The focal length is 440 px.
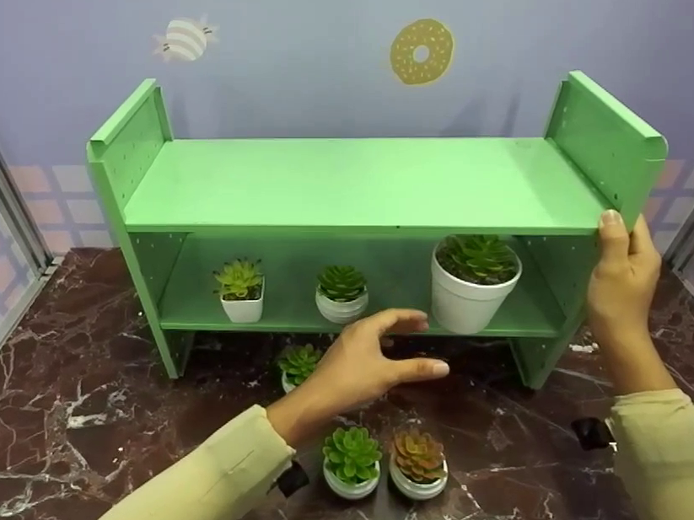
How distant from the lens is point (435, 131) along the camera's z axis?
2.385 feet

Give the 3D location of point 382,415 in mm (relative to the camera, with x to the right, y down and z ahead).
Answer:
(45, 204, 587)

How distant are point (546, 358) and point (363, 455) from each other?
26.6 centimetres

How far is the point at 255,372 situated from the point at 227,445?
27.1 cm

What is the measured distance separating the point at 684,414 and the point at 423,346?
12.61 inches

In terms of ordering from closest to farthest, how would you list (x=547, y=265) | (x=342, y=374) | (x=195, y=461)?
(x=195, y=461)
(x=342, y=374)
(x=547, y=265)

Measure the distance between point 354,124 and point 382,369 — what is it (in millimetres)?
433

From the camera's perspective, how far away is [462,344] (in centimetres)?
68.7

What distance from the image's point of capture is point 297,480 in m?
0.41

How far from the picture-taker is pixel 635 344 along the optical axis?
0.43 meters

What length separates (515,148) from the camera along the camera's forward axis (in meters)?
0.58

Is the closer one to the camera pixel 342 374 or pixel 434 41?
pixel 342 374

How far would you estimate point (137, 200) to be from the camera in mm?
459

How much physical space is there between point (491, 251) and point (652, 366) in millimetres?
167

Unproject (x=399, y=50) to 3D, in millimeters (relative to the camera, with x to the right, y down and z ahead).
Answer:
(71, -298, 648)

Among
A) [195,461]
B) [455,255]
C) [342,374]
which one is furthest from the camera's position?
[455,255]

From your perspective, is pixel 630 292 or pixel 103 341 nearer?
pixel 630 292

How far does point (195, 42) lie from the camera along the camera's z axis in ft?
2.02

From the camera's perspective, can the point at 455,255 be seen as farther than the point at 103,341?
No

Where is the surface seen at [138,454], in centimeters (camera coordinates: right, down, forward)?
(-25.8, 24.1, 51.5)

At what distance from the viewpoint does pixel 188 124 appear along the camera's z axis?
0.69 metres

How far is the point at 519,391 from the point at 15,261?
2.910 feet

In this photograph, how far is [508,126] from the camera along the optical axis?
0.73 metres
